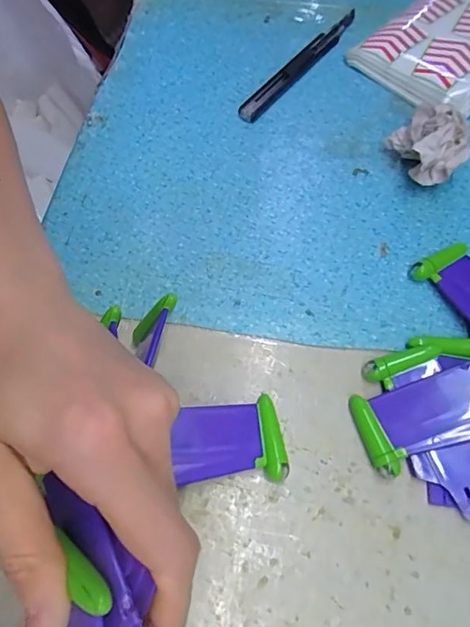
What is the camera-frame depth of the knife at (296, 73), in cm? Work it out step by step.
Edge pixels: (241, 119), (355, 14)
True size across the line of sight ≈ 12.6 cm
Apparent size = √((355 - 241)² + (119 - 14)²) = 155 px
Focal length ≈ 480 px
Distance from the camera = focal length × true size / apparent size = 480 × 12.6 / 155 = 39.0 cm
